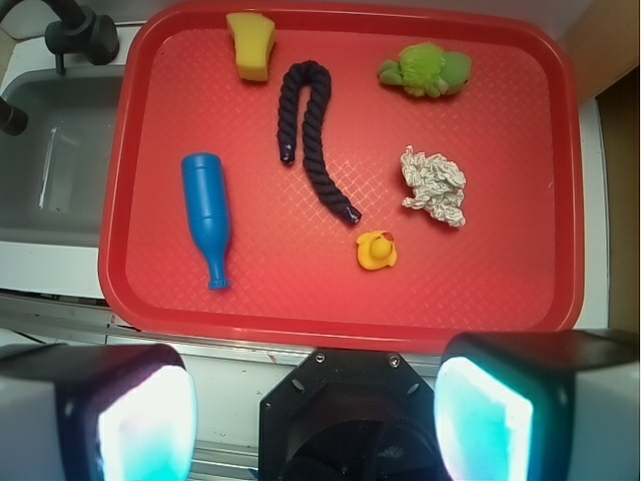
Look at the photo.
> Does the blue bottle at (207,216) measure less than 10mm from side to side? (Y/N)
N
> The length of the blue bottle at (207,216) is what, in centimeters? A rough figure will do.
~11cm
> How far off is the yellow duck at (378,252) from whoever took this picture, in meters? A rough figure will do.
~0.28m
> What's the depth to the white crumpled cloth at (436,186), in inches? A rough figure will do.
~10in
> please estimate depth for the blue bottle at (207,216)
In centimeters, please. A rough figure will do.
~27cm
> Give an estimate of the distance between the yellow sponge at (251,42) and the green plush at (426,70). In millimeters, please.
~155mm
